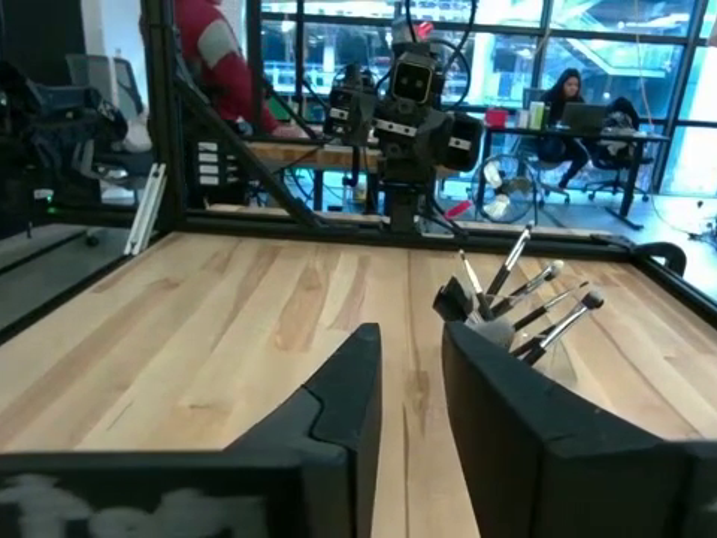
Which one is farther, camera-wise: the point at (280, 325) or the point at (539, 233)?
The point at (539, 233).
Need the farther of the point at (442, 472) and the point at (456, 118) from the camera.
The point at (456, 118).
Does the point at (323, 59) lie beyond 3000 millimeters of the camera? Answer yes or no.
Yes.
